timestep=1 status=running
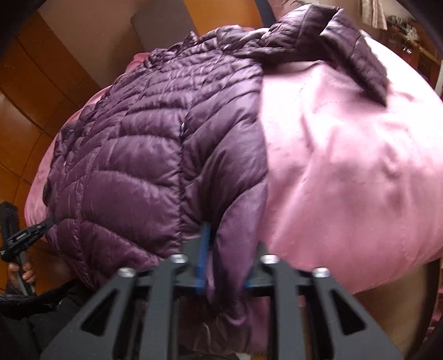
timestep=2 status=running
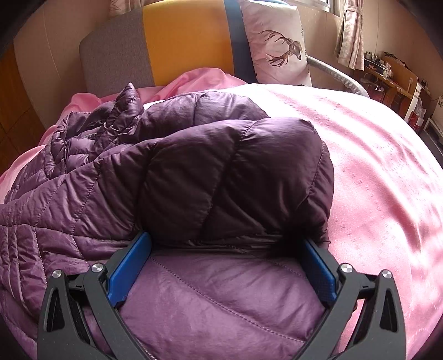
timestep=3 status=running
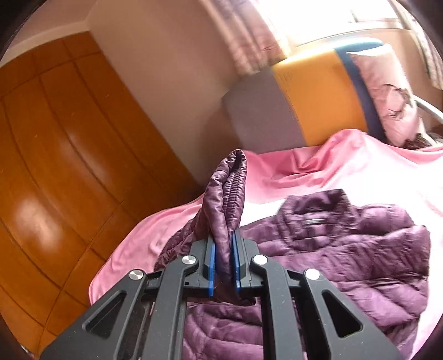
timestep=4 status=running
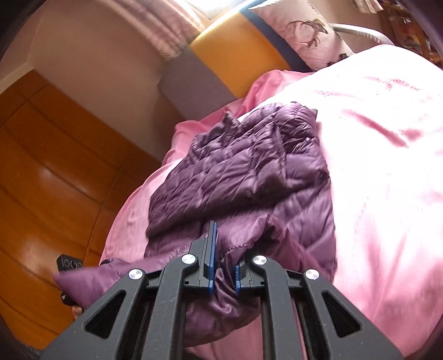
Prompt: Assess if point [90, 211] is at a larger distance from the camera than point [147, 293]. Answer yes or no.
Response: Yes.

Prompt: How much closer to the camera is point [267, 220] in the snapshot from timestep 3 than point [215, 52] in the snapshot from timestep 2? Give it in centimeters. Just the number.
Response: 22.1

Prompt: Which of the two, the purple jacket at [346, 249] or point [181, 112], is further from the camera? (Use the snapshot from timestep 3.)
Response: point [181, 112]

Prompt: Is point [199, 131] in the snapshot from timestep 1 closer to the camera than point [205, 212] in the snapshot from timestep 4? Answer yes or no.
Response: Yes.

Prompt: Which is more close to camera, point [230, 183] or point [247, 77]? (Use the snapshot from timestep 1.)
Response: point [230, 183]

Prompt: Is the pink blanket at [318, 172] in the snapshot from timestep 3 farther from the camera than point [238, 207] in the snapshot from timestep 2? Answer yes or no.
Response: Yes.

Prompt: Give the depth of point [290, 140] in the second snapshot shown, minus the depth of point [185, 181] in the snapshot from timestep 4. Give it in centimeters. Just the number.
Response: -29.2

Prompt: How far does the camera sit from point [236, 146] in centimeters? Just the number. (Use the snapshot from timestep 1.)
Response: 12.1

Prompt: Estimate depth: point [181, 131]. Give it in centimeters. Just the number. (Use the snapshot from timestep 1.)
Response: 17.1

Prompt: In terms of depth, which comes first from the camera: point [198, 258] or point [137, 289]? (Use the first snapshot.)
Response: point [137, 289]

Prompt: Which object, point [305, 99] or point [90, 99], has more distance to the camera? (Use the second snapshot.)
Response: point [90, 99]

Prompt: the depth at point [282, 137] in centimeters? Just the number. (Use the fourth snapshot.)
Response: 25.9

